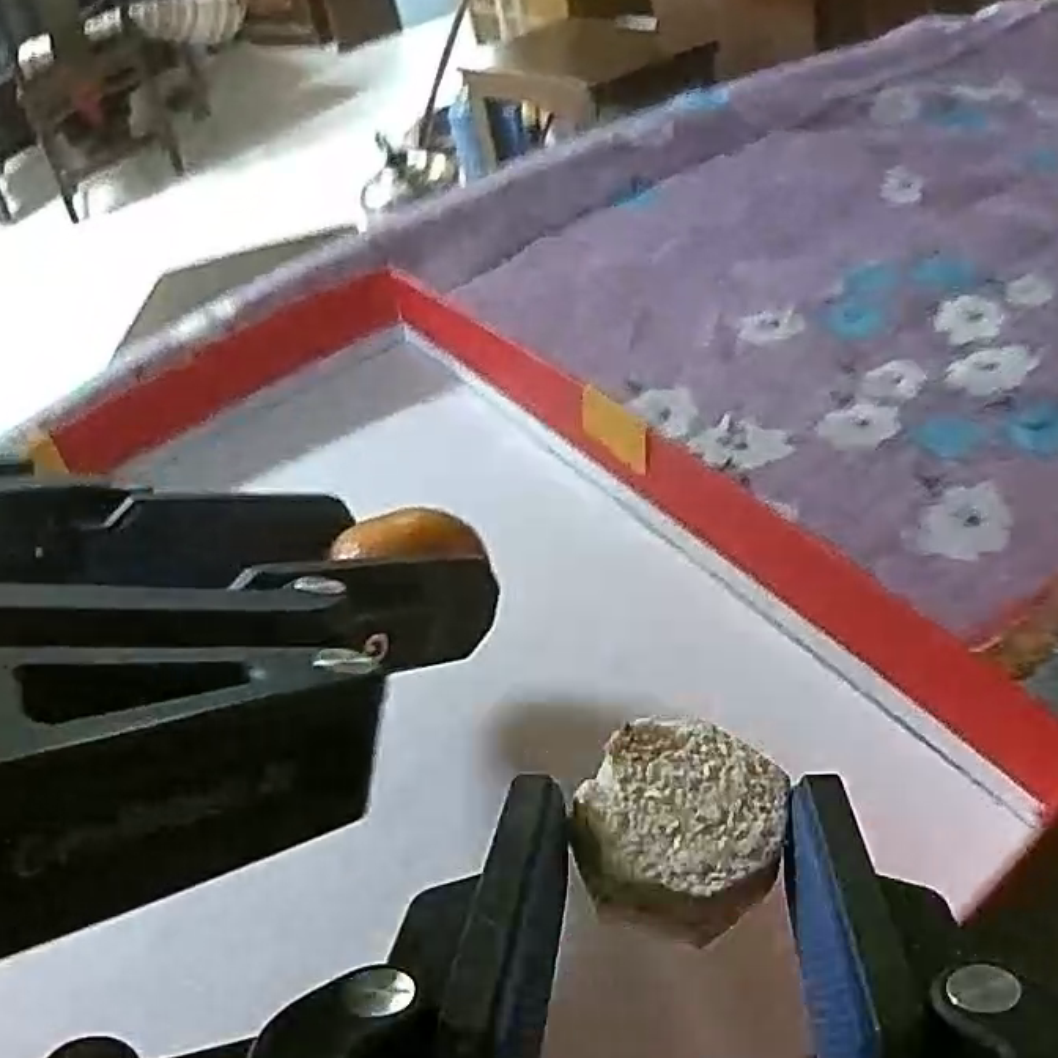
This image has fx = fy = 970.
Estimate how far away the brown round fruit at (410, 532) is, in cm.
17.6
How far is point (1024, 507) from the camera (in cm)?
22.8
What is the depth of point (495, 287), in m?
0.332
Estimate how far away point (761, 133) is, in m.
0.387
